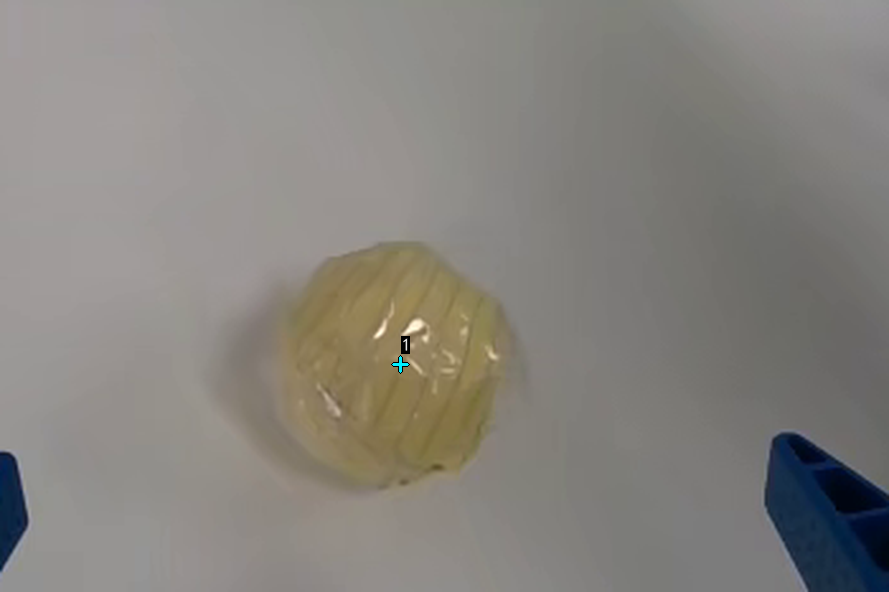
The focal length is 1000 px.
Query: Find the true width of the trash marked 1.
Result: approx. 6.5 cm
